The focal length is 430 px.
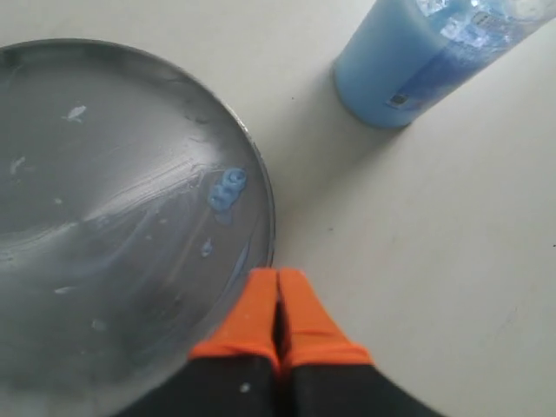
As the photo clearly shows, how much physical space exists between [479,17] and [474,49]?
0.02 metres

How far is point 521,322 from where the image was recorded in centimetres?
34.5

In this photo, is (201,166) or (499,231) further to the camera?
(499,231)

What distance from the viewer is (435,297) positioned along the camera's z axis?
333 millimetres

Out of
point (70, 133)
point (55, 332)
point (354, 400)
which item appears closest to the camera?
point (354, 400)

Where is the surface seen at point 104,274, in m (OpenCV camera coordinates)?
(-0.113, 0.056, 0.282)

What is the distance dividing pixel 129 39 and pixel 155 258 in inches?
6.68

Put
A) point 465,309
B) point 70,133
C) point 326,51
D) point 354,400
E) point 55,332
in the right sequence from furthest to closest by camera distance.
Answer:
1. point 326,51
2. point 465,309
3. point 70,133
4. point 55,332
5. point 354,400

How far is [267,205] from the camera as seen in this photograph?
1.025 feet

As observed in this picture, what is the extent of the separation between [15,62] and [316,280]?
0.26m

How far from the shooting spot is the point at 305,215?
0.33m

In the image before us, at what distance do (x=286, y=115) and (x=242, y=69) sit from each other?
0.05 meters

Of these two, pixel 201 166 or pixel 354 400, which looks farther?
pixel 201 166

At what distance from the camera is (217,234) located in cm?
30.5

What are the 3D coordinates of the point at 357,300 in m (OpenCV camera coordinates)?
(0.060, 0.082, 0.318)

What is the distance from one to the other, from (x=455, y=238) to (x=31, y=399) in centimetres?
31.7

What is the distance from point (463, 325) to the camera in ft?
1.09

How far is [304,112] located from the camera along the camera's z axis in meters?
0.35

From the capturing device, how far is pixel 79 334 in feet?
0.88

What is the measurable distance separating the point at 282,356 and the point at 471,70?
23.9 cm

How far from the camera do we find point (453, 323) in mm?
331

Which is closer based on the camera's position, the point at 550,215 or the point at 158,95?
the point at 158,95

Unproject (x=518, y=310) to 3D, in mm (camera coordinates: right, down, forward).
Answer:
(194, 98, 347)
